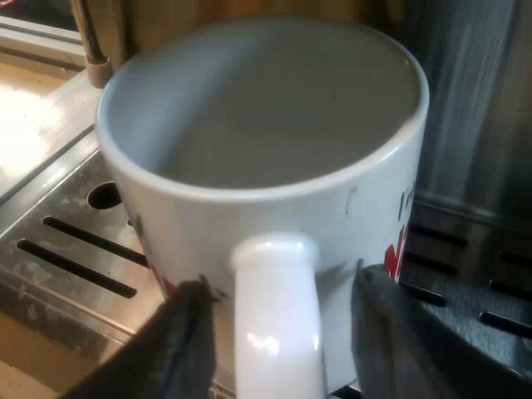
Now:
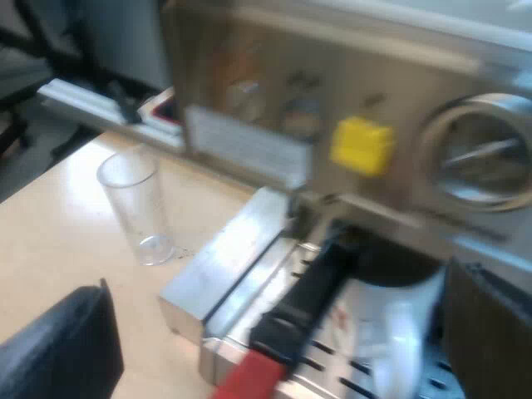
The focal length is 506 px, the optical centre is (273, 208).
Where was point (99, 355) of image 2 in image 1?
on the gripper
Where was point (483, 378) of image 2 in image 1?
on the gripper
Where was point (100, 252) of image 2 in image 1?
out of view
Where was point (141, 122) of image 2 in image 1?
out of view
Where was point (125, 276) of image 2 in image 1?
out of view
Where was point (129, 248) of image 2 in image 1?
out of view
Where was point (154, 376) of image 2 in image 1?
out of view
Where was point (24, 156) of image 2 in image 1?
out of view
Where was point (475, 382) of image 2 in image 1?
on the gripper
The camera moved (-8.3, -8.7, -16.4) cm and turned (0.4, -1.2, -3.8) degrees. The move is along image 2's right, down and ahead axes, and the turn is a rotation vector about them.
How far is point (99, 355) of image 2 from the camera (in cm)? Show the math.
Match in image 1: it moves with the camera, so can't triangulate
Depth by eye ≈ 9.2 cm
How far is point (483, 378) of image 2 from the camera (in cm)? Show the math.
Match in image 1: it moves with the camera, so can't triangulate
Depth by eye ≈ 9.0 cm
